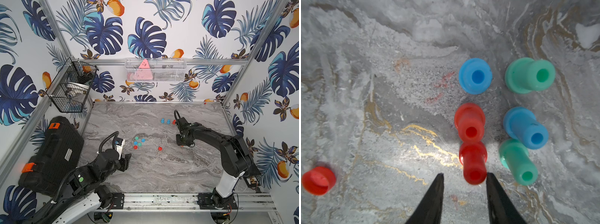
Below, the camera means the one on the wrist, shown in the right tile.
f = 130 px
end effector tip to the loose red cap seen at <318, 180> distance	0.158 m.
